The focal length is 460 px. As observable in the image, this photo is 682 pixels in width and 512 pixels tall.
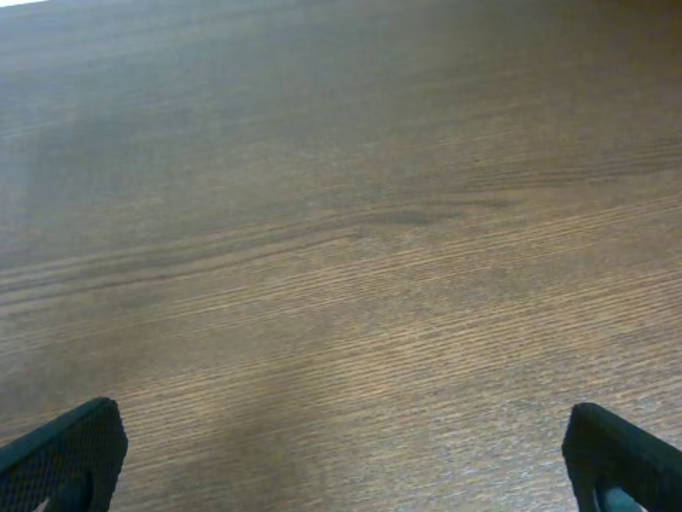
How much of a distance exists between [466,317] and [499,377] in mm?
35

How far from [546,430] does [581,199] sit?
156mm

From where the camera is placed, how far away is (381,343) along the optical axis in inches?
9.36

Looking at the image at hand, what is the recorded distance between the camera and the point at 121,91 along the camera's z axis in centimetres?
38.8

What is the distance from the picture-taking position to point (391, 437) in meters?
0.209

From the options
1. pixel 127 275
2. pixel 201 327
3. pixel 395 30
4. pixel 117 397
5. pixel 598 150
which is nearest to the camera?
pixel 117 397

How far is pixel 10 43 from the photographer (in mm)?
447

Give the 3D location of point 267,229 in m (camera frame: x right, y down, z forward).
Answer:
(-0.045, -0.016, 0.287)

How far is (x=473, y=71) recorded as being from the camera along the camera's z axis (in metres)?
0.386

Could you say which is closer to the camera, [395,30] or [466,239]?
[466,239]

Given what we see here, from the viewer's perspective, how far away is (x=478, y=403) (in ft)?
0.712

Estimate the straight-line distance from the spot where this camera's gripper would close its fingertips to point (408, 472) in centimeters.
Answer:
12.4

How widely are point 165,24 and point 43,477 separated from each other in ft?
1.596

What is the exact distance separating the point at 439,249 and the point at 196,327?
0.144m

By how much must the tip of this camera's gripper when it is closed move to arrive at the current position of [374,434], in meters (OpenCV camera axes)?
(0.015, 0.047, 0.115)

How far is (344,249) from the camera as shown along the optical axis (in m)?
0.275

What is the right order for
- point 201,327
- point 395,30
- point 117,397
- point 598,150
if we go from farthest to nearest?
point 395,30, point 598,150, point 201,327, point 117,397

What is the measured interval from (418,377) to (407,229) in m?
0.095

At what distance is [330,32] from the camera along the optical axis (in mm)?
436

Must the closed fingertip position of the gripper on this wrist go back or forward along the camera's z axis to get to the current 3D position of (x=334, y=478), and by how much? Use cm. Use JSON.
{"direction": "forward", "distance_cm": 10.5}

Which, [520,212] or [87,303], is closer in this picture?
[87,303]

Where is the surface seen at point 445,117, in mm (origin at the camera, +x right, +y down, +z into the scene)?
(80, -105, 350)

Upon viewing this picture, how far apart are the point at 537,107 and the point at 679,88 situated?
120 millimetres

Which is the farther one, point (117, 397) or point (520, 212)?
point (520, 212)

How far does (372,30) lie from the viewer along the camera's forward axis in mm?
435

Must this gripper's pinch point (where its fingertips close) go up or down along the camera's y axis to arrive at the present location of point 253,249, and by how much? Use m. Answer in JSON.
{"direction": "up", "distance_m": 0.038}

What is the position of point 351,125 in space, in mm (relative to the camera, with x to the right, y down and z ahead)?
(8, -98, 347)
